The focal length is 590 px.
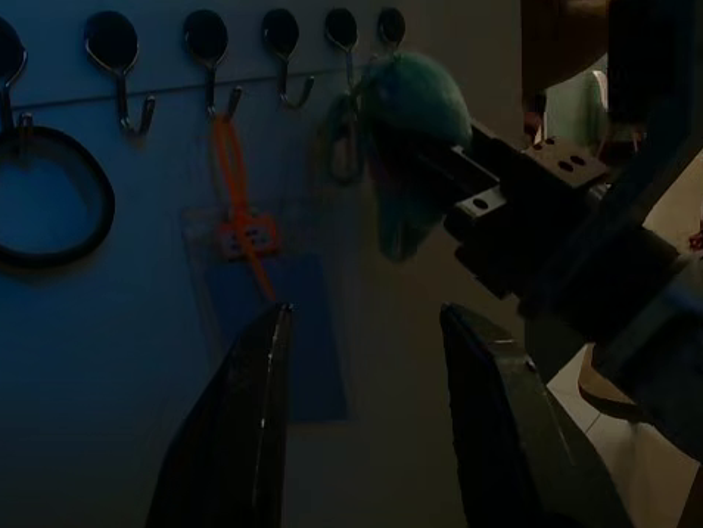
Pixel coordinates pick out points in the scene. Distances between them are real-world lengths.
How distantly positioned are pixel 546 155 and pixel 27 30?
18.7 cm

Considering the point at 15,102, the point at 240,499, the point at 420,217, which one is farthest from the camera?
the point at 420,217

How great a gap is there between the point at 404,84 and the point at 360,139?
4.2 cm

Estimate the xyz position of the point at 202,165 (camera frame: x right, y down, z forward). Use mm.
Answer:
(-58, -38, 225)

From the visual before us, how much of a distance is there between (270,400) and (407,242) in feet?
0.630

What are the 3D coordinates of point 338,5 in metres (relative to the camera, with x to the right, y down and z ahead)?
(-0.006, -0.121, 0.273)

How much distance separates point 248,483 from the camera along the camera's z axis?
71 mm

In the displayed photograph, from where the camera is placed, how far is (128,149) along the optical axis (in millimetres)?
199

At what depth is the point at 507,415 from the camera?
8.0 centimetres

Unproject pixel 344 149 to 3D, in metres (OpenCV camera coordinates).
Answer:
(-0.004, -0.055, 0.286)

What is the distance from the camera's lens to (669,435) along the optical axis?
0.672 feet

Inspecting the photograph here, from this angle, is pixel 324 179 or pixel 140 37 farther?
pixel 324 179

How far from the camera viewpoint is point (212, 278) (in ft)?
0.774

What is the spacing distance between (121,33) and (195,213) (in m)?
0.069

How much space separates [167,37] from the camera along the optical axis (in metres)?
0.203

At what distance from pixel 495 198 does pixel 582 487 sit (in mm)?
162

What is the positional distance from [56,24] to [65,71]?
0.54 inches

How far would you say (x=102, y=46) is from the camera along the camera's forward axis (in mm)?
185

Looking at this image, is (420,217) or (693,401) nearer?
(693,401)

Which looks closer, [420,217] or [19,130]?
[19,130]

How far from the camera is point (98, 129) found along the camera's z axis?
188 millimetres

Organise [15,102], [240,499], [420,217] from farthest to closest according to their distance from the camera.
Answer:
[420,217] → [15,102] → [240,499]

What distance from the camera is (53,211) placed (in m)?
0.181
